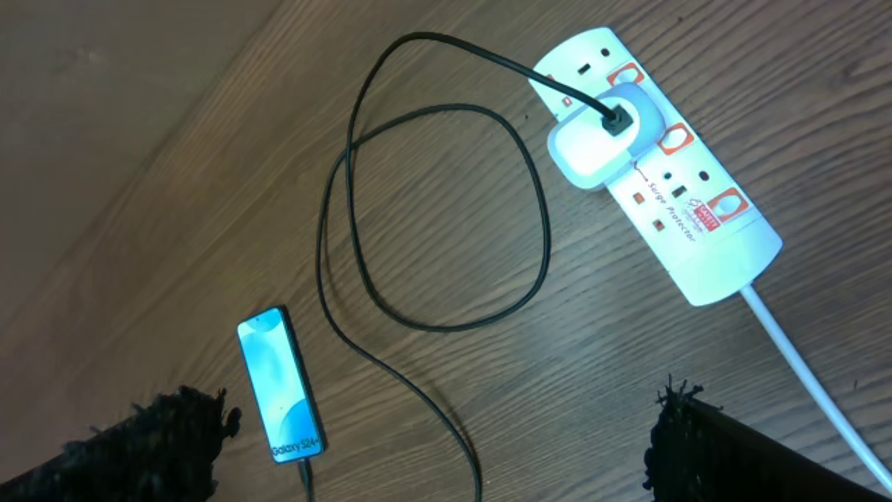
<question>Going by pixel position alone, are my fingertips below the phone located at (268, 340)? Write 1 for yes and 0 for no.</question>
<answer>1</answer>
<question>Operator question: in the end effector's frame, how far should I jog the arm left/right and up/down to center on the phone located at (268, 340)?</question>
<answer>18.9 centimetres left, then 22.0 centimetres down</answer>
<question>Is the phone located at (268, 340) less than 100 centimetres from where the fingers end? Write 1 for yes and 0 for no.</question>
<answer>1</answer>
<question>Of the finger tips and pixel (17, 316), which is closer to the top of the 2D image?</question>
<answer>pixel (17, 316)</answer>
